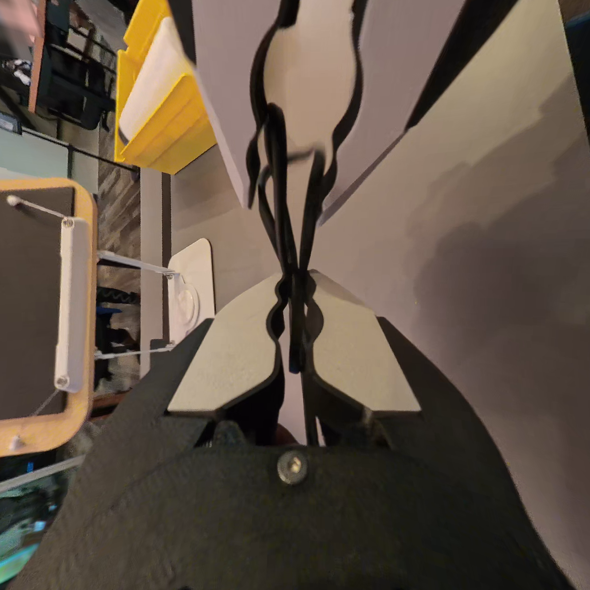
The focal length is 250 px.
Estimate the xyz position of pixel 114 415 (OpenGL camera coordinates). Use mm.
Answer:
(-45, -30, -62)

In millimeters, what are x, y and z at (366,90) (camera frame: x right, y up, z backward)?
(24, 67, -82)

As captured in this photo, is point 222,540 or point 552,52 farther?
point 552,52

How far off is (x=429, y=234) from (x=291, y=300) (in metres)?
0.145

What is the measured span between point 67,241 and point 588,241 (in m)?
0.472

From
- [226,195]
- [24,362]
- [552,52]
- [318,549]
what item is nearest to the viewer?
[318,549]

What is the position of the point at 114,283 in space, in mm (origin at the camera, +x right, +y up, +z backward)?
(-2384, 156, -3263)

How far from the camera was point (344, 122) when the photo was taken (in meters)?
0.098

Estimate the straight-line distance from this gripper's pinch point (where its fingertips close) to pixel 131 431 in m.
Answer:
0.102

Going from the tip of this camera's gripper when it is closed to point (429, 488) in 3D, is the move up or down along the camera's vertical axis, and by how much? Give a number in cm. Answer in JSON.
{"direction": "down", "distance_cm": 4.6}

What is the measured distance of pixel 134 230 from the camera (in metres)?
2.834

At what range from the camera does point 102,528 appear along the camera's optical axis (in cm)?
4.1

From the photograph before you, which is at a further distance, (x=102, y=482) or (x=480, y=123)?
(x=480, y=123)

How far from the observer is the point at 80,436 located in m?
4.118

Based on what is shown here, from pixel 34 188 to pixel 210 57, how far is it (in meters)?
0.404

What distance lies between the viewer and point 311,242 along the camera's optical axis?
0.118 m

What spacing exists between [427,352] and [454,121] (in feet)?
0.596

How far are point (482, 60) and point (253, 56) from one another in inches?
8.15

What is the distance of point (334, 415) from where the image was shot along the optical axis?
69 millimetres

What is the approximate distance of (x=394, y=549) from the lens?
0.129 ft

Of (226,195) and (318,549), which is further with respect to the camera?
(226,195)

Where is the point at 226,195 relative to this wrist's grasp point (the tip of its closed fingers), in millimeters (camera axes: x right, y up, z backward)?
(-109, 148, -251)

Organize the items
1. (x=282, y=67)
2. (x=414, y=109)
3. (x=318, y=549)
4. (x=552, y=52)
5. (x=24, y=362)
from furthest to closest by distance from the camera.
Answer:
(x=282, y=67), (x=24, y=362), (x=552, y=52), (x=414, y=109), (x=318, y=549)

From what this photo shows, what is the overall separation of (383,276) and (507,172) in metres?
0.108

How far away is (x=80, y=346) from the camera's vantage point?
295mm

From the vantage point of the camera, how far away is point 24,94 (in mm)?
2009

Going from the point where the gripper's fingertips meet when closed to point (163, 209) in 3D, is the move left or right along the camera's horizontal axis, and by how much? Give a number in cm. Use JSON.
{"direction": "left", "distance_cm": 29.5}
